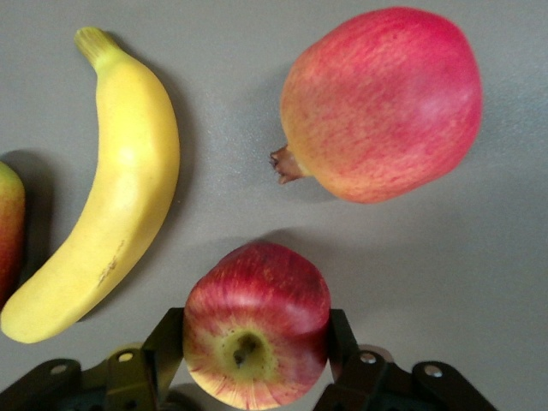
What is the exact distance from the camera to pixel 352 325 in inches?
7.71

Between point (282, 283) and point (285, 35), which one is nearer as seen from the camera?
point (282, 283)

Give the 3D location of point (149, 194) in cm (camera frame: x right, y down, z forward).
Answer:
(-6.4, -0.7, 16.6)

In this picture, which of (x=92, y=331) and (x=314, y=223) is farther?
(x=92, y=331)

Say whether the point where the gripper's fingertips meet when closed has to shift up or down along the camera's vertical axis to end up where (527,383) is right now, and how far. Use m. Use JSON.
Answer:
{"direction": "down", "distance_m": 0.036}

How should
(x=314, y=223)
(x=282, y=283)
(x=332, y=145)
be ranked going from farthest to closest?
(x=314, y=223) → (x=282, y=283) → (x=332, y=145)

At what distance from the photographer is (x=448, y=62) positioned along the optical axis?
104mm

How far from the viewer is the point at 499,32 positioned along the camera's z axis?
6.27 inches

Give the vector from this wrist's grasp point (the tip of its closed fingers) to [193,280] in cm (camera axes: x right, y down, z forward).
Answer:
(-4.1, -1.8, 4.2)

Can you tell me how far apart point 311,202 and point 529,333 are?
140 millimetres

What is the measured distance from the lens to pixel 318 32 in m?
0.171

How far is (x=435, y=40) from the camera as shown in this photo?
104 millimetres

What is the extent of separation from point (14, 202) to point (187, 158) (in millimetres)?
102

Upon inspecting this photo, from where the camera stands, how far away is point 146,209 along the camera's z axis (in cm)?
16.8

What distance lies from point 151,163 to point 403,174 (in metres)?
0.117

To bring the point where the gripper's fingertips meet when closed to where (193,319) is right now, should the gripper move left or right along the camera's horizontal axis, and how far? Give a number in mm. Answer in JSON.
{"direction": "left", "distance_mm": 25}

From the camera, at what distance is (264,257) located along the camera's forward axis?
0.155 m

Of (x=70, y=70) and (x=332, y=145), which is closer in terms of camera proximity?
(x=332, y=145)

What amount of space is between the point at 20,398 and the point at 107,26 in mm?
185

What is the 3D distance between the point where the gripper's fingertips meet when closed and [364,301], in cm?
6.8

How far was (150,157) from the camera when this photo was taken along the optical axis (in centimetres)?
16.3

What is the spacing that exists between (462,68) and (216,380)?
150 mm

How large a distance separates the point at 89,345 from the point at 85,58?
18.6 cm

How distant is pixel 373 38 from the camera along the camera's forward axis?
0.106 meters

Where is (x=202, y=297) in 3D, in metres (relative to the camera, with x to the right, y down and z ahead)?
(-0.032, 0.038, 0.141)

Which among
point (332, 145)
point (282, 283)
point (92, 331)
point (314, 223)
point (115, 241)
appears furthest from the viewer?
point (92, 331)

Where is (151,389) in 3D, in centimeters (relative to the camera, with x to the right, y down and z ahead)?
(-3.4, 4.9, 9.0)
